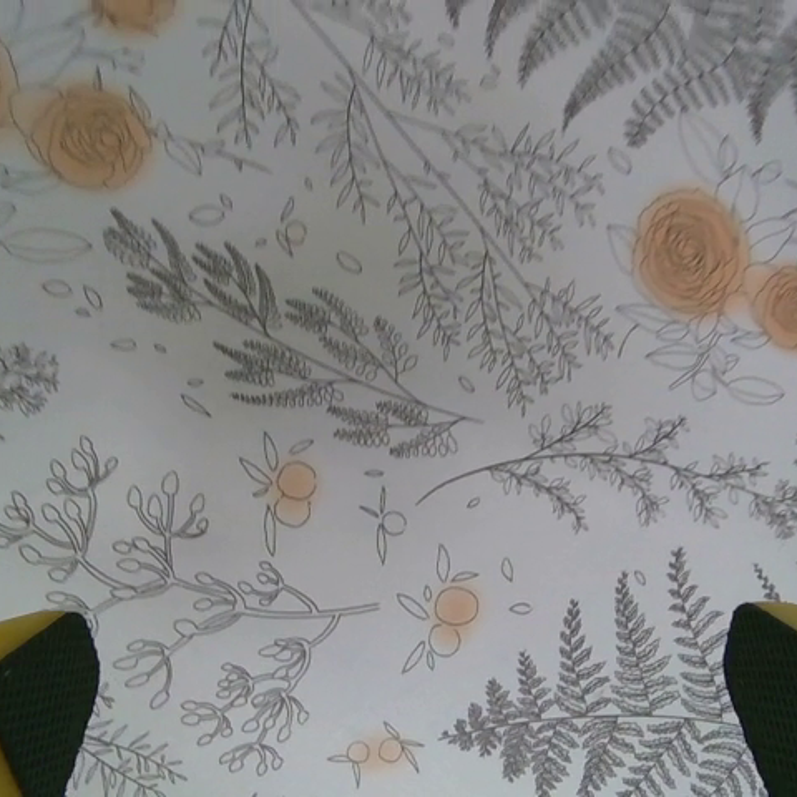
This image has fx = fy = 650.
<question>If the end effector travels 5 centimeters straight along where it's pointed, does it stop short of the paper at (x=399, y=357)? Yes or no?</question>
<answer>yes</answer>
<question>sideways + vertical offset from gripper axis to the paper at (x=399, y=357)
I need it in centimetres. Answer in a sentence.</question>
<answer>The offset is 0.1 centimeters to the left and 0.3 centimeters up.</answer>
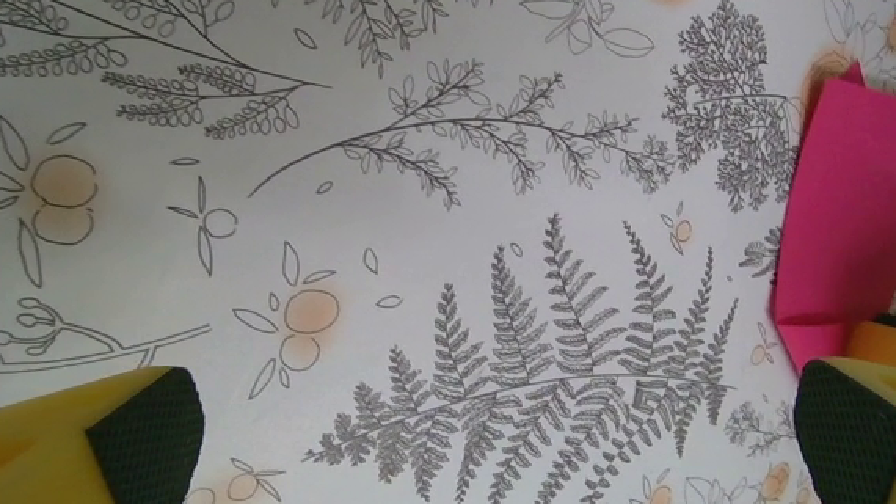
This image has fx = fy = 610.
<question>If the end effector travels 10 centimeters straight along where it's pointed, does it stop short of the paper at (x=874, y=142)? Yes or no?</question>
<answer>yes</answer>
